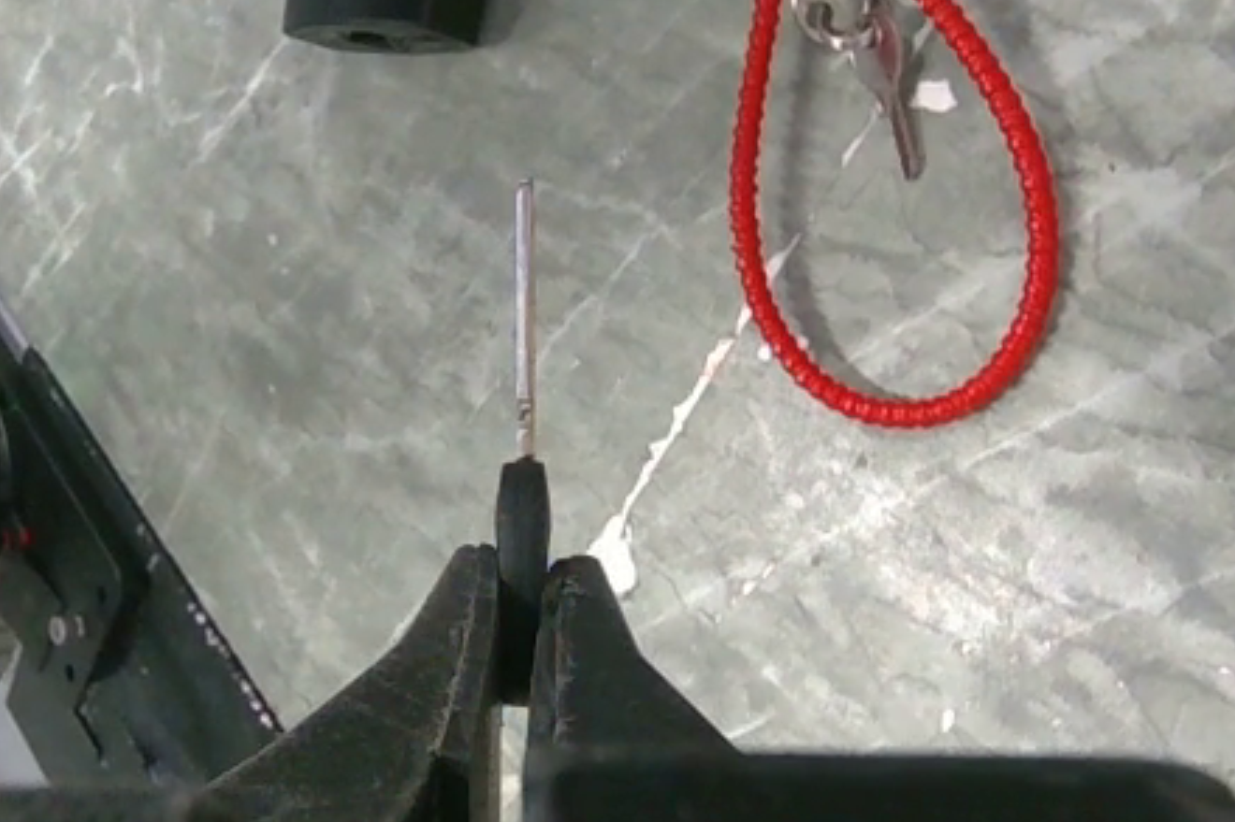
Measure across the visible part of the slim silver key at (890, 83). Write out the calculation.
True size: about 3.1 cm
Opposite edges: (865, 17), (923, 166)
Size in pixels = sqrt((923 - 865)^2 + (166 - 17)^2) = 160 px
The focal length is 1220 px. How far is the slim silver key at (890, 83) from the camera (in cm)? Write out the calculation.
Depth = focal length * true size / size in pixels = 1220 * 3.1 / 160 = 23.6 cm
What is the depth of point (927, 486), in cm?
23.4
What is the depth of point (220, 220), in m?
0.38
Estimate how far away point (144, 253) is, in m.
0.41
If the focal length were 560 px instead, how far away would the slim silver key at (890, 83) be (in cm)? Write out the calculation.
Depth = focal length * true size / size in pixels = 560 * 3.1 / 160 = 10.8 cm
